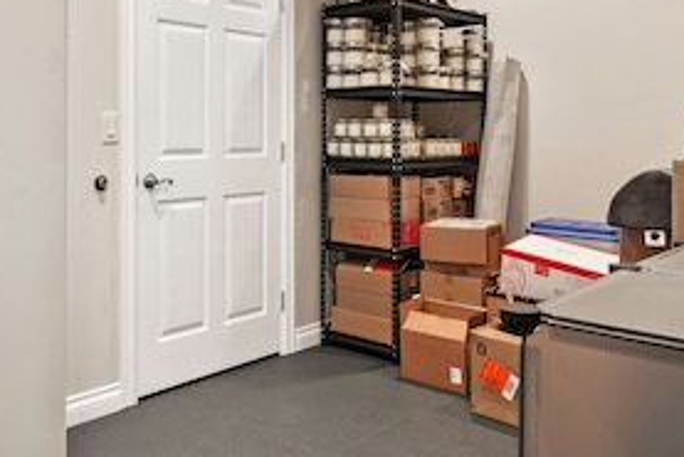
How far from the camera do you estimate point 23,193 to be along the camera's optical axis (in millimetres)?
1455

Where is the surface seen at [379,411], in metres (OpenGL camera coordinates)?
(0.13, -0.77, -3.18)

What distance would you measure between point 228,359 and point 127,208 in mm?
1017

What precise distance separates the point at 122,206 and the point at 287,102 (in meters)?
1.21

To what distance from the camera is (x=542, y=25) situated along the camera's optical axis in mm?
4224

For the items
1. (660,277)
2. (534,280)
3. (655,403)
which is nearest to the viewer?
(655,403)

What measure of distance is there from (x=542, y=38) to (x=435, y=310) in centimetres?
181

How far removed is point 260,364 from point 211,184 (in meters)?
1.01

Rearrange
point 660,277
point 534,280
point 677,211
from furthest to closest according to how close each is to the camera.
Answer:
1. point 534,280
2. point 677,211
3. point 660,277

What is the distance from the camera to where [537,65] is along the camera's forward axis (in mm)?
4260

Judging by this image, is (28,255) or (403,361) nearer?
(28,255)

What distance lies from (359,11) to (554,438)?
3.11 metres

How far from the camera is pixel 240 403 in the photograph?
316cm

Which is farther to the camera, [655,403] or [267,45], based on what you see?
[267,45]

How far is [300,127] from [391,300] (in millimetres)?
1043

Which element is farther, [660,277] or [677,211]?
[677,211]

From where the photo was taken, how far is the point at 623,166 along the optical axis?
4.07m

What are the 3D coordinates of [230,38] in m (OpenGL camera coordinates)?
(-0.57, 0.97, -3.33)

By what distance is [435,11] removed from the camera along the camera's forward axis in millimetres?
3931

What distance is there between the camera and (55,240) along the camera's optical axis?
1539 mm

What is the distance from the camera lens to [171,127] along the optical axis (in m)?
3.08

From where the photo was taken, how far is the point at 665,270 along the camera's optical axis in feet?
4.96

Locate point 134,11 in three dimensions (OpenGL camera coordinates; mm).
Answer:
(-916, 961, -2823)
